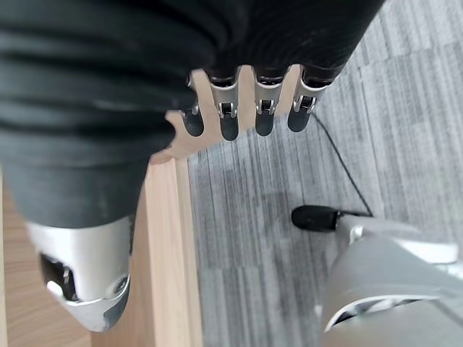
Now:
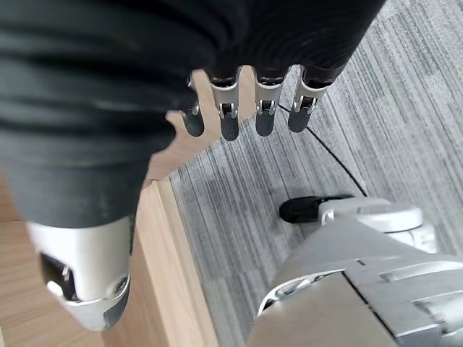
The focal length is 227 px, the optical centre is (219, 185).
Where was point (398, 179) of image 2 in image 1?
[418, 208]
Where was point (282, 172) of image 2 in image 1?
[303, 176]
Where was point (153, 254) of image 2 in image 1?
[156, 230]
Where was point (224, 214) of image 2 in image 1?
[235, 206]
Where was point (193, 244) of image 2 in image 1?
[197, 229]
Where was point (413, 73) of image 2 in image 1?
[456, 105]
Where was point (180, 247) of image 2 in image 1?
[185, 229]
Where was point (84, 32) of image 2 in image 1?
on the gripper
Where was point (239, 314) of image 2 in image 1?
[228, 306]
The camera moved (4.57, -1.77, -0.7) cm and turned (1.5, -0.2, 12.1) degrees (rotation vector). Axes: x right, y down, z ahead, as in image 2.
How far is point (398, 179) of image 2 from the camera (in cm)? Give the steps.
Match in image 1: (418, 208)
Lens distortion: small
Corrected for the turn = (418, 208) rotated by (-1.5, 0.2, -12.1) degrees = (421, 172)
Parallax in x = 421 - 398 = 23 px
Pixels from centre = 421 - 219 = 202 px
Depth = (focal length * move right - pixels from centre * move ahead) / parallax = (227 * 4.57 - 202 * (-0.7)) / 23 = (1037.39 - (-141.4)) / 23 = 1178.79 / 23 = 51.3 cm
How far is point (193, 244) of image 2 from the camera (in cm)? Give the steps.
Match in image 1: (197, 229)
Lens distortion: small
Corrected for the turn = (197, 229) rotated by (-1.5, 0.2, -12.1) degrees = (208, 239)
Parallax in x = 208 - 193 = 15 px
Pixels from centre = 208 - 219 = -11 px
Depth = (focal length * move right - pixels from centre * move ahead) / parallax = (227 * 4.57 - (-11) * (-0.7)) / 15 = (1037.39 - 7.7) / 15 = 1029.69 / 15 = 68.6 cm
